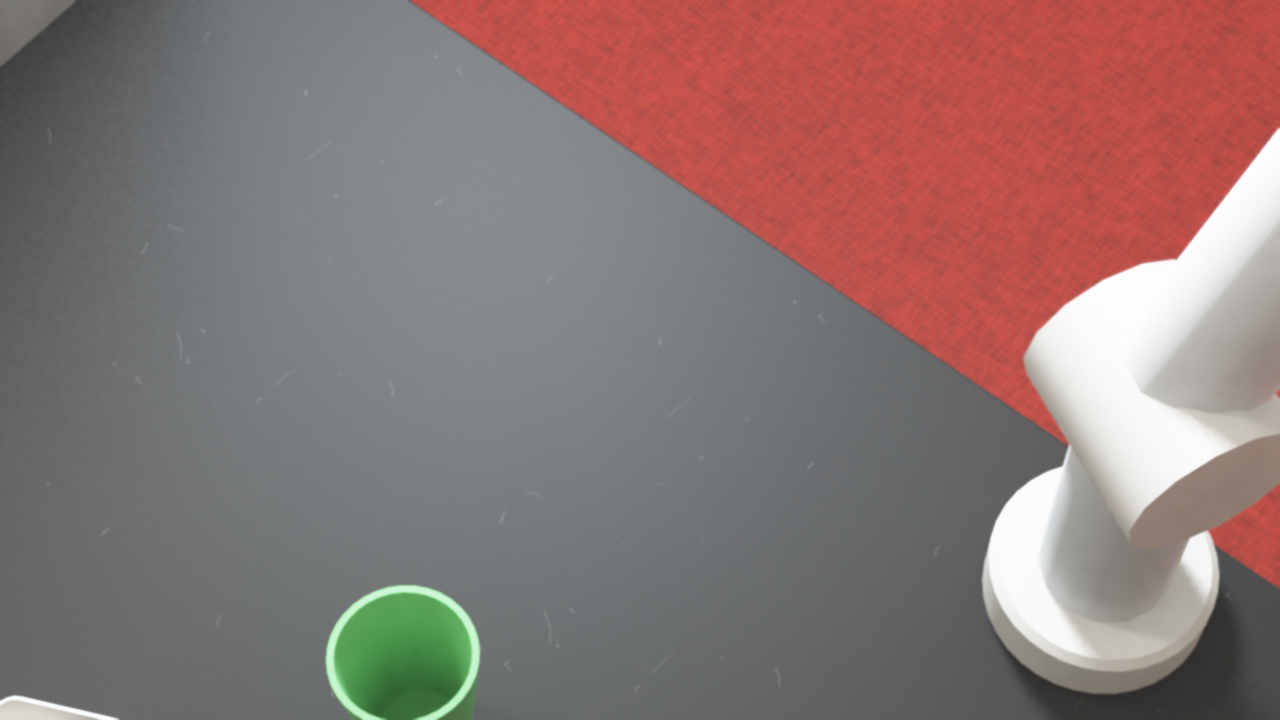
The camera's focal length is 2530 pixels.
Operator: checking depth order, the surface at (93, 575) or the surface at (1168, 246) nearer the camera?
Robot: surface at (93, 575)
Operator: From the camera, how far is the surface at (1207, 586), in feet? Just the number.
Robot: 4
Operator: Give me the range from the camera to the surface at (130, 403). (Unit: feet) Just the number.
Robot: 4
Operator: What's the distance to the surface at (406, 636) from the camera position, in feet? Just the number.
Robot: 4
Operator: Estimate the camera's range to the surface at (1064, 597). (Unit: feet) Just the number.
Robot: 4
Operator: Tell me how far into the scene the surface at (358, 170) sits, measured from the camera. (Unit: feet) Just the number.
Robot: 4
